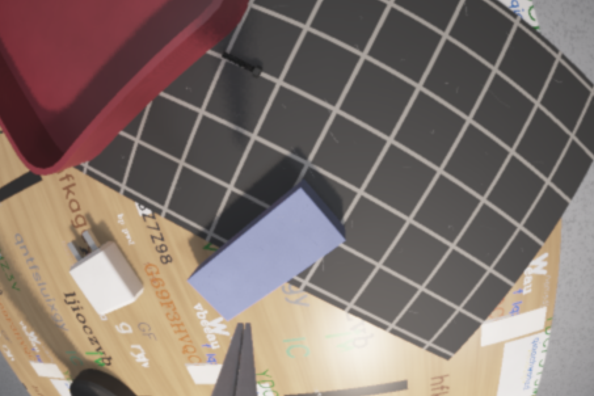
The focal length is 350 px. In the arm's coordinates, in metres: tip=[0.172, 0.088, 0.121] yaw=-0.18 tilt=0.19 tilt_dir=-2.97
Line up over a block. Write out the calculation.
Block: at (269, 252)
Going straight down, the gripper lands at: (268, 271)
Error right in the picture: about 0.000 m
Error up in the picture: about 0.013 m
Picture right, in the arm's axes = (cos(yaw), sin(yaw)) = (cos(-0.18), sin(-0.18)) = (0.984, -0.179)
Picture up, in the arm's axes = (-sin(yaw), cos(yaw)) = (0.179, 0.984)
Move = error right * picture right + error up * picture up = 0.000 * (0.984, -0.179) + 0.013 * (0.179, 0.984) = (0.002, 0.013) m
Target = tip + move = (0.172, 0.088) + (0.002, 0.013) = (0.174, 0.101) m
Length of the move = sqrt(0.002^2 + 0.013^2) = 0.013 m
Lined up before moving (within 0.02 m)? 0.013 < 0.02, so yes
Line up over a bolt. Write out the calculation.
Bolt: at (244, 64)
Going straight down, the gripper lands at: (268, 271)
Error right in the picture: about -0.017 m
Error up in the picture: about 0.118 m
Picture right, in the arm's axes = (cos(yaw), sin(yaw)) = (cos(-0.18), sin(-0.18)) = (0.984, -0.179)
Picture up, in the arm's axes = (-sin(yaw), cos(yaw)) = (0.179, 0.984)
Move = error right * picture right + error up * picture up = -0.017 * (0.984, -0.179) + 0.118 * (0.179, 0.984) = (0.004, 0.119) m
Target = tip + move = (0.172, 0.088) + (0.004, 0.119) = (0.176, 0.207) m
Length of the move = sqrt(0.004^2 + 0.119^2) = 0.119 m
Lined up before moving (within 0.02 m)? 0.119 >= 0.02, so no
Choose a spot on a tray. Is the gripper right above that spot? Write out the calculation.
Tray: at (87, 21)
Going straight down, the gripper lands at: (268, 271)
Error right in the picture: about -0.126 m
Error up in the picture: about 0.159 m
Picture right, in the arm's axes = (cos(yaw), sin(yaw)) = (cos(-0.18), sin(-0.18)) = (0.984, -0.179)
Picture up, in the arm's axes = (-sin(yaw), cos(yaw)) = (0.179, 0.984)
Move = error right * picture right + error up * picture up = -0.126 * (0.984, -0.179) + 0.159 * (0.179, 0.984) = (-0.096, 0.179) m
Target = tip + move = (0.172, 0.088) + (-0.096, 0.179) = (0.076, 0.267) m
Length of the move = sqrt((-0.096)^2 + 0.179^2) = 0.203 m
Lined up (within 0.02 m)? 0.203 >= 0.02, so no
